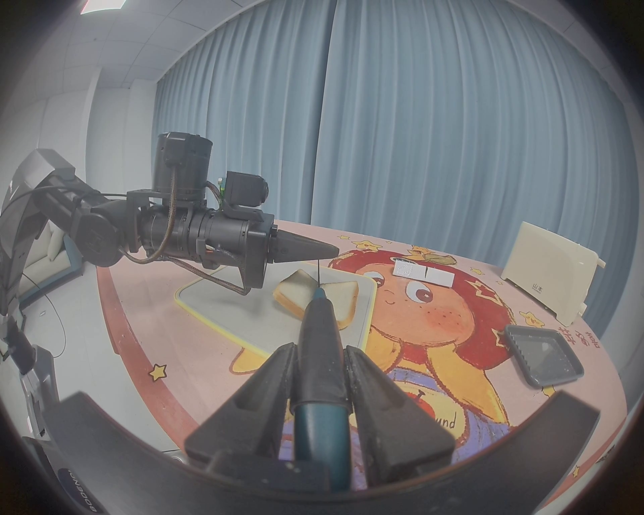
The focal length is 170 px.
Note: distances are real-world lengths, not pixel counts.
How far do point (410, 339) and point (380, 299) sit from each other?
75 millimetres

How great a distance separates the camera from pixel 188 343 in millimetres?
136

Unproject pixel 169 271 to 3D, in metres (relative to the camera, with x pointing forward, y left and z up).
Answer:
(0.250, 0.273, -0.024)

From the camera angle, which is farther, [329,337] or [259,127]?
[259,127]

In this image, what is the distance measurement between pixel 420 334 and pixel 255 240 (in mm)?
201

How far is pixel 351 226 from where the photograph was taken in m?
1.065

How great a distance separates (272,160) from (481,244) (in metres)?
1.462

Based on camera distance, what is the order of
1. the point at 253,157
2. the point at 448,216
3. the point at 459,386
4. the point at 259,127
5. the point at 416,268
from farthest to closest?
the point at 253,157
the point at 259,127
the point at 448,216
the point at 416,268
the point at 459,386

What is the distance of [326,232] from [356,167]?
61.9 centimetres

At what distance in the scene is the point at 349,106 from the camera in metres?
0.814

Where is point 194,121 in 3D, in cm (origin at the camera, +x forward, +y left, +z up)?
(128.9, 136.7, 144.7)

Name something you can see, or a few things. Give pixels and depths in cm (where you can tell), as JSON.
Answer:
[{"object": "knife", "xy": [319, 316], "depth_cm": 11.1}, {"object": "bread", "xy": [342, 301]}]

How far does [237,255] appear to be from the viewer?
14.8 centimetres

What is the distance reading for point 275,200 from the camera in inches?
47.49

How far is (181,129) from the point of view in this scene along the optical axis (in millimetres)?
1373

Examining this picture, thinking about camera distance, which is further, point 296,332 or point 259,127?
point 259,127

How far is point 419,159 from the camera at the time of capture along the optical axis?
78.4 cm

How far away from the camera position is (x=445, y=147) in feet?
2.302
